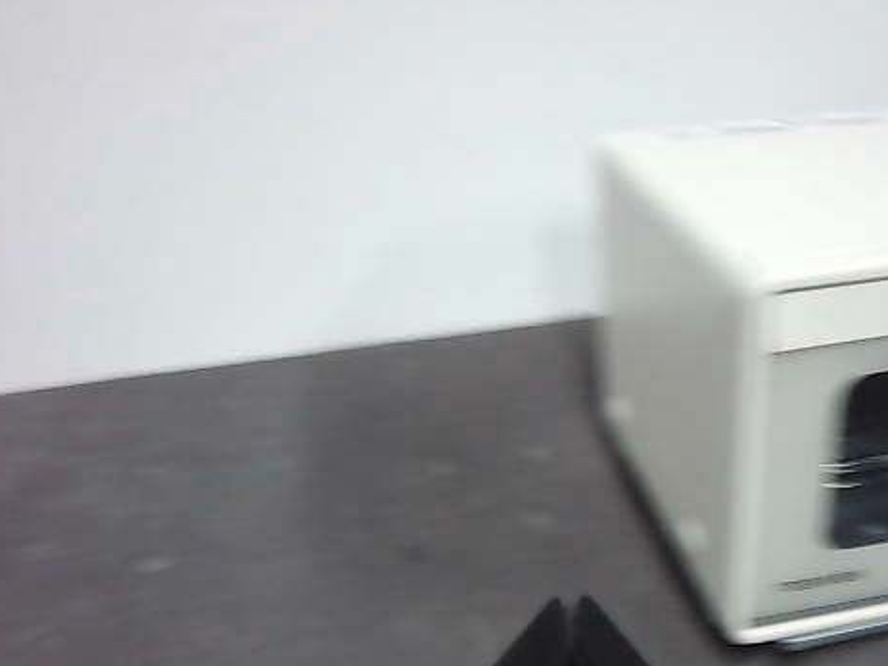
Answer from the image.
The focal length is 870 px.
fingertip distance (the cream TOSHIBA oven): 242 mm.
